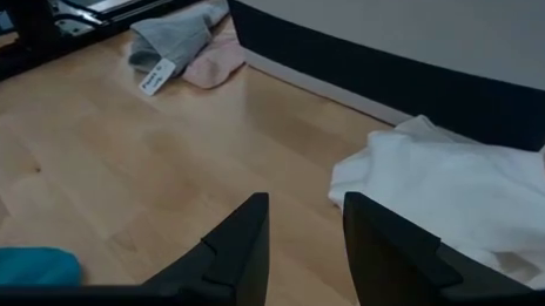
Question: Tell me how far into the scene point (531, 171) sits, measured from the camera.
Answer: The distance from the camera to point (531, 171) is 27.0 centimeters.

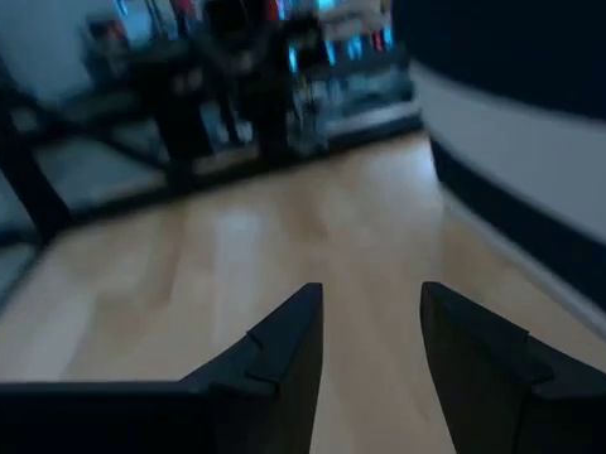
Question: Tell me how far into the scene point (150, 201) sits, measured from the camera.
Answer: The distance from the camera to point (150, 201) is 68.5 centimeters.

